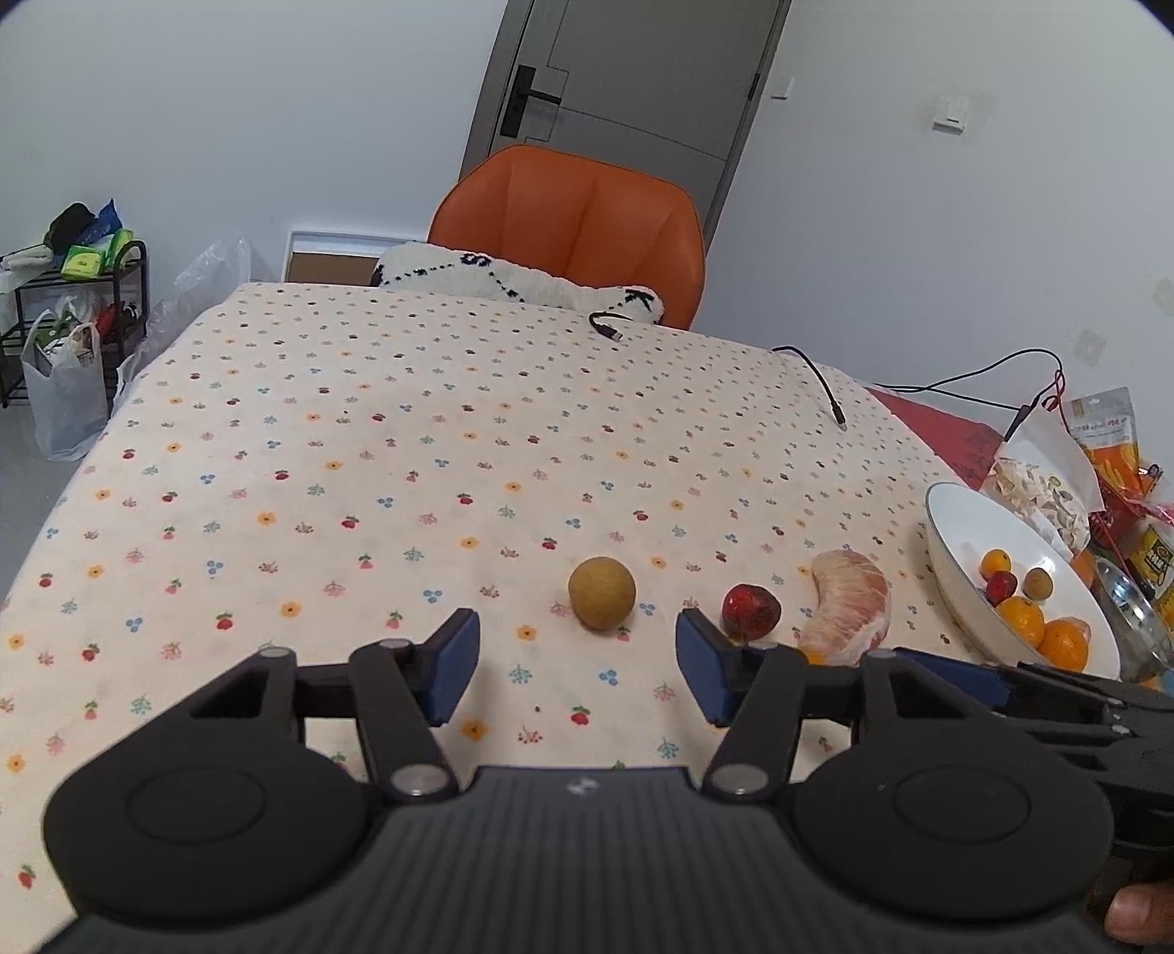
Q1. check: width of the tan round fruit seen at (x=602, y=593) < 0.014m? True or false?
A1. false

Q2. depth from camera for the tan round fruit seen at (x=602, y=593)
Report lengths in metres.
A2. around 0.20m

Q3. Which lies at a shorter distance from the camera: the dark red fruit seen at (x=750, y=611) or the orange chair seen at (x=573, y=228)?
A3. the dark red fruit

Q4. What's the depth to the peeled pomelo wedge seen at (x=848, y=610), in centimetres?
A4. around 24cm

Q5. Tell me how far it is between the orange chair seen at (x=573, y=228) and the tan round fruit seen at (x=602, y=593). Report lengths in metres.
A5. around 0.87m

